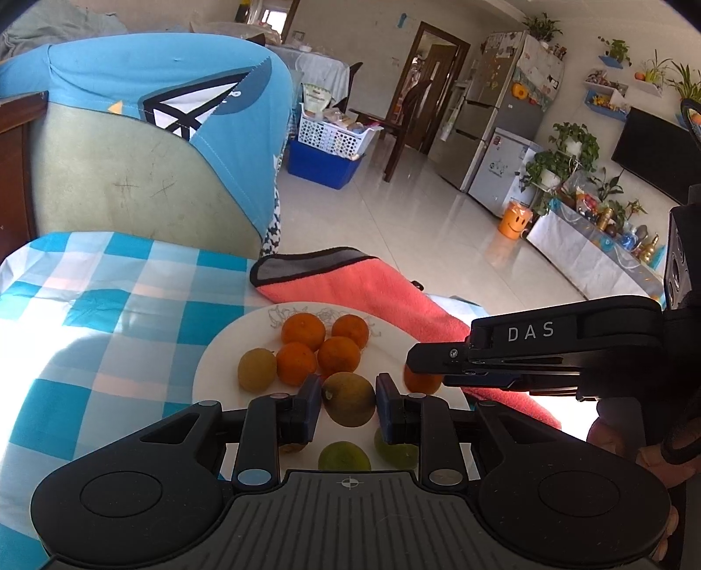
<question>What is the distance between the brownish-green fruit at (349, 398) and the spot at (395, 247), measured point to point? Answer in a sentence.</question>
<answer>distance from the brownish-green fruit at (349, 398) to the spot at (395, 247) is roughly 123 cm</answer>
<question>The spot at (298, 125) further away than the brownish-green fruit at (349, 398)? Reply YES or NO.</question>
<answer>YES</answer>
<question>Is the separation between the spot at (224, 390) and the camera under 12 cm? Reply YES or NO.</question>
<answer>NO</answer>
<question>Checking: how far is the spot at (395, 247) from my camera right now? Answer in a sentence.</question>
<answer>Relative to the camera, the spot at (395, 247) sits at a depth of 132 cm.</answer>
